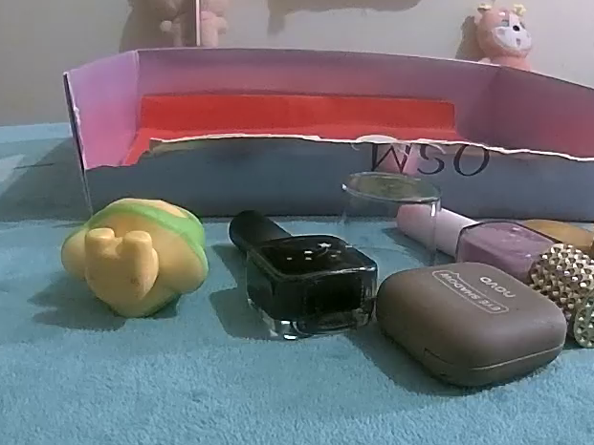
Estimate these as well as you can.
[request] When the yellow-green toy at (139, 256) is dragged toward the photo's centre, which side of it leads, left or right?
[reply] Right.
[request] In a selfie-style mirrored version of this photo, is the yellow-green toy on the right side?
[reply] Yes.
